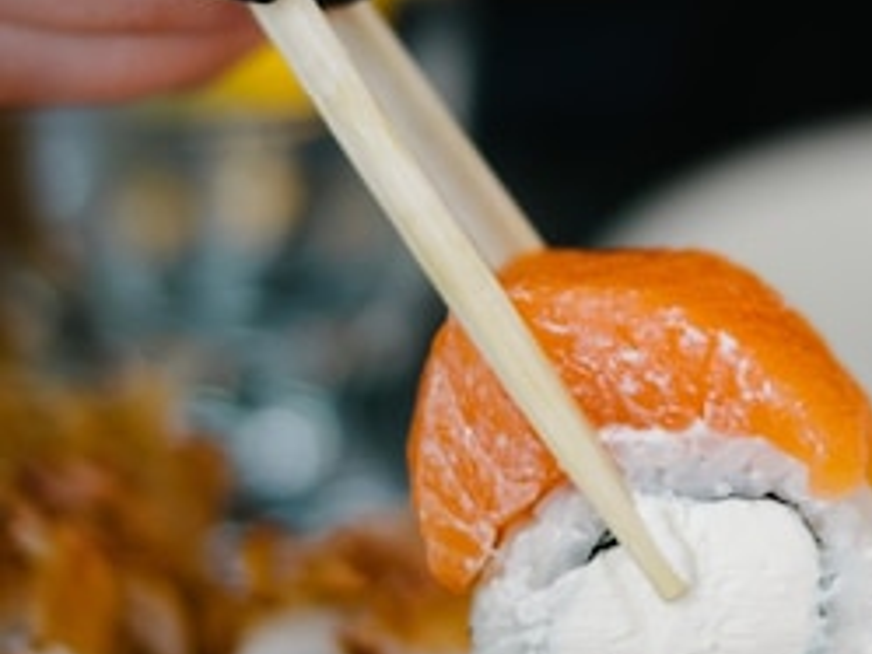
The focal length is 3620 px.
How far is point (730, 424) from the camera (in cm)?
34.6
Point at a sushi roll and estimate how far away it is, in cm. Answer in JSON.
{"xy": [702, 494], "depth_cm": 34.8}
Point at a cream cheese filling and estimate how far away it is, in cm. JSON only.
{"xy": [712, 610], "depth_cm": 34.1}
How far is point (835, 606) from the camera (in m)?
0.345
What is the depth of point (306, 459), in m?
0.521
